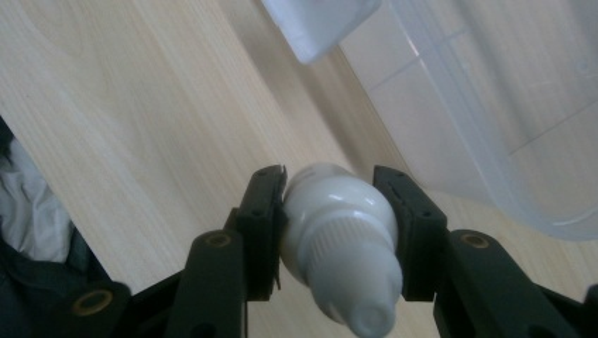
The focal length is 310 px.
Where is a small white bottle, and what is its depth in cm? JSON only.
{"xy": [339, 235], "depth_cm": 6.9}
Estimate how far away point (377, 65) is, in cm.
20.9
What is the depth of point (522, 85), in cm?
21.9
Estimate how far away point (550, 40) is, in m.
0.218
